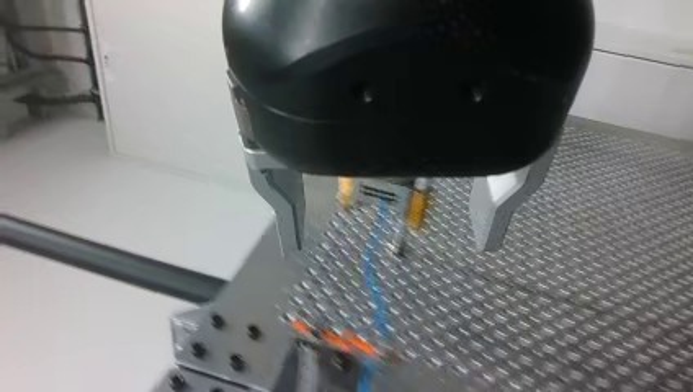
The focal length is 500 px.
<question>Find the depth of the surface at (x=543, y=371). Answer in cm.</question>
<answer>39.6 centimeters</answer>
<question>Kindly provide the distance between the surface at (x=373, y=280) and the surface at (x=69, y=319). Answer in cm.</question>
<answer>107.6 centimeters</answer>
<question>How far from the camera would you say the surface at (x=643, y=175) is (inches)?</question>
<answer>28.5 inches</answer>
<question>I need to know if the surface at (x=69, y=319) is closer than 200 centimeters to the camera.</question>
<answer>yes</answer>
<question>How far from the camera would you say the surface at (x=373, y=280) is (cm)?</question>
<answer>46.1 centimeters</answer>
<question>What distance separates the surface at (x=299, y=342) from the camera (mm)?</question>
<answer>382 millimeters</answer>
